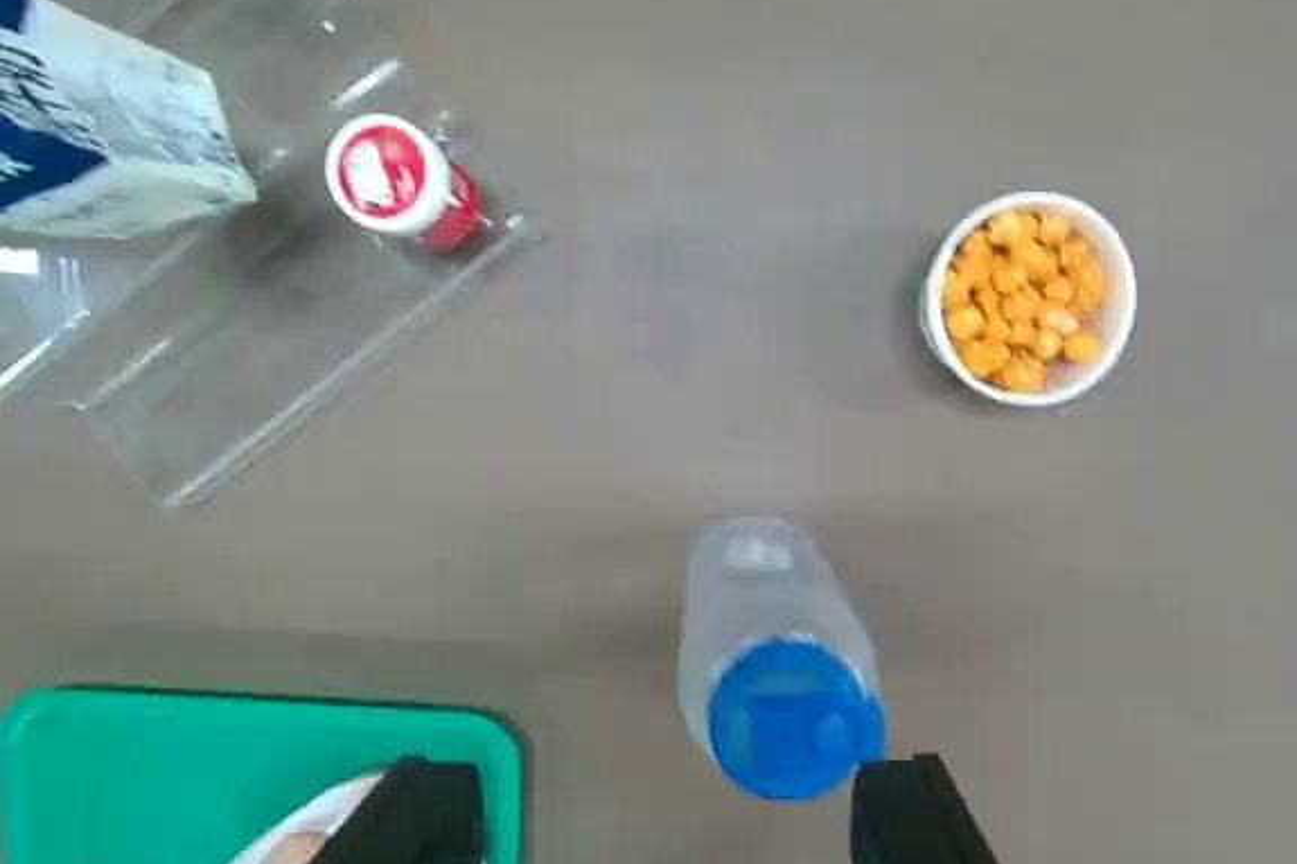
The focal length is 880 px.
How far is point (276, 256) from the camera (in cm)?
53.9
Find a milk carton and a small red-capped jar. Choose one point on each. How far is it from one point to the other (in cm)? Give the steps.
Milk carton: at (118, 150), depth ≈ 35.5 cm
Small red-capped jar: at (393, 183), depth ≈ 42.6 cm
Difference across the image ≈ 8.7 cm
Depth difference = 42.6 − 35.5 = 7.1 cm
Straight-line distance = √(difference across the image² + depth difference²) = √(8.7² + 7.1²) = 11.2 cm
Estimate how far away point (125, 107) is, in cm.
36.8
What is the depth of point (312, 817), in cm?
57.3
